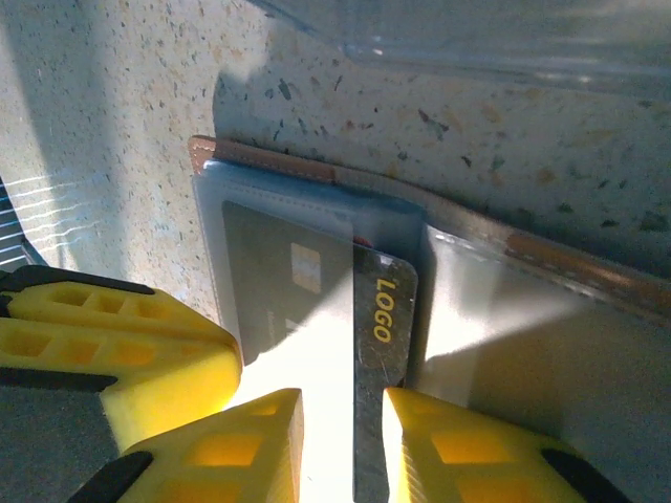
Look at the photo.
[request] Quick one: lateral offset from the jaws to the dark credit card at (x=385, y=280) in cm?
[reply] It comes to 0.8 cm right.
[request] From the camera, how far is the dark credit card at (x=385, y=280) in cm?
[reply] Roughly 8.3 cm.
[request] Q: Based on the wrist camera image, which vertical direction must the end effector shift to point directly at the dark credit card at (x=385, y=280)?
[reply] That's a move up.
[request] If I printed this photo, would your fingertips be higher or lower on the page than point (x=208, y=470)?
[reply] In the photo, the fingertips appear higher than point (x=208, y=470).
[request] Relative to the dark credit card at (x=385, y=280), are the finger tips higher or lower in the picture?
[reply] The finger tips are lower in the picture.
